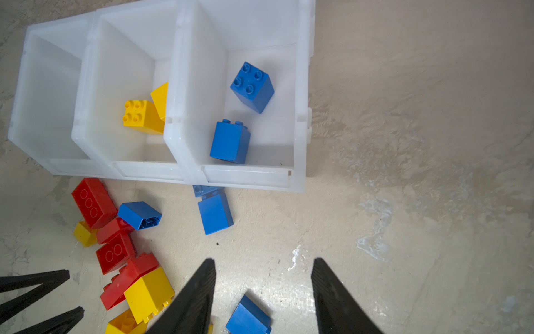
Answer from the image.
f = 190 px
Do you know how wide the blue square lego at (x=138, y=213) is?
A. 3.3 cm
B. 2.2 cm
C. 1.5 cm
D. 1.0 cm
A.
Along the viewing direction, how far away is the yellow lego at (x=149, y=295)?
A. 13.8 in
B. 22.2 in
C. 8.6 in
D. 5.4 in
C.
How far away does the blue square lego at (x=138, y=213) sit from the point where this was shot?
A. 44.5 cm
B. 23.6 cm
B.
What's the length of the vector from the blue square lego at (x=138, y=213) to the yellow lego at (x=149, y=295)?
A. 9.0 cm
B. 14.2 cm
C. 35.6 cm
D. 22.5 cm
A.
